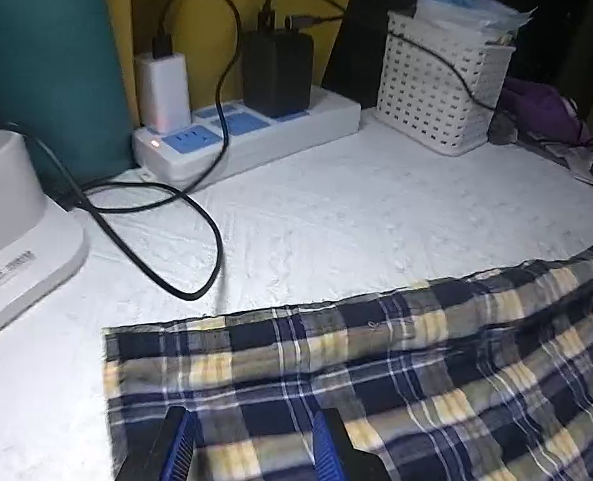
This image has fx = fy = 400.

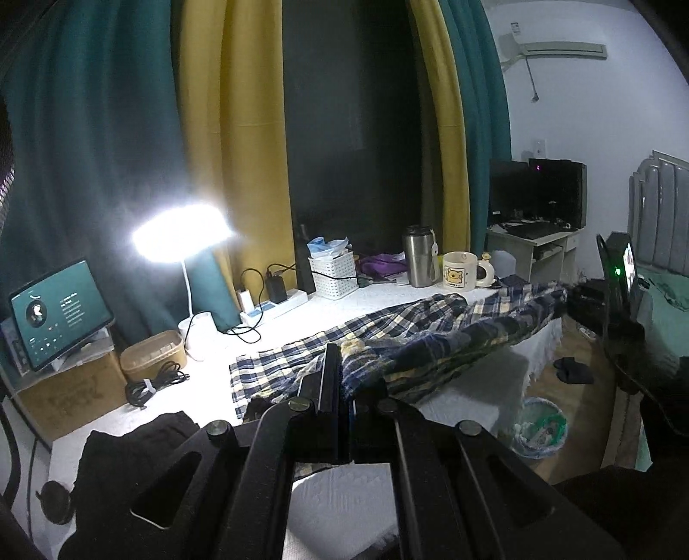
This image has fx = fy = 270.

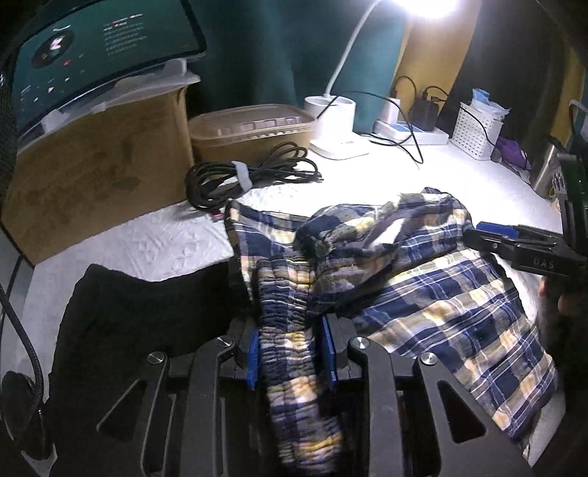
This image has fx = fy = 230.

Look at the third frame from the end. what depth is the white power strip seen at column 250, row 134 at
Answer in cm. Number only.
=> 28.1
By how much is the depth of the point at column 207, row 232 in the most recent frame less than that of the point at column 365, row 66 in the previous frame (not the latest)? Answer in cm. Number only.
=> 56.3
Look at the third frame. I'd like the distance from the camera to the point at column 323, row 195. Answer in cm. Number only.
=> 24.1
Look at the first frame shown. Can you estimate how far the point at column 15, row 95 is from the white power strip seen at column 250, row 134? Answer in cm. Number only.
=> 16.2
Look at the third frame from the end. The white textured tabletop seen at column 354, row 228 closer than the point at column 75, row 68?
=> No.
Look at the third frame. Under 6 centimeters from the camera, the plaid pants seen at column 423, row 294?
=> No.
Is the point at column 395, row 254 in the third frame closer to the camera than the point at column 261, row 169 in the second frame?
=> Yes.
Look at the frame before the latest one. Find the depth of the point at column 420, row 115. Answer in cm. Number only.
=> 87.0
